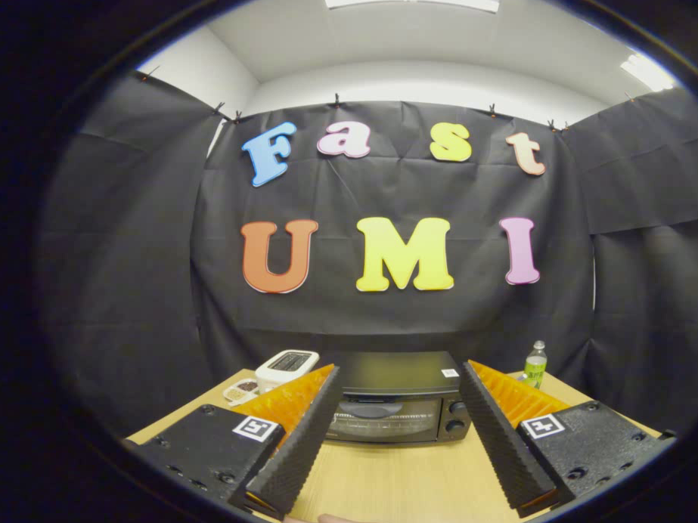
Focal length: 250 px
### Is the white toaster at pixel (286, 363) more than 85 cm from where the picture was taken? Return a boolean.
false

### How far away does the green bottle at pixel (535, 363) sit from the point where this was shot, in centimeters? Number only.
44.4

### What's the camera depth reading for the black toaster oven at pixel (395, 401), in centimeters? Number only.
35.5

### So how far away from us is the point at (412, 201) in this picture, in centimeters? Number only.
96.4

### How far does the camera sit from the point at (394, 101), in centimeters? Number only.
111.9

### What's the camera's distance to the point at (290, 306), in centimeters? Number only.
88.7

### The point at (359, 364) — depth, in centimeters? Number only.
50.9

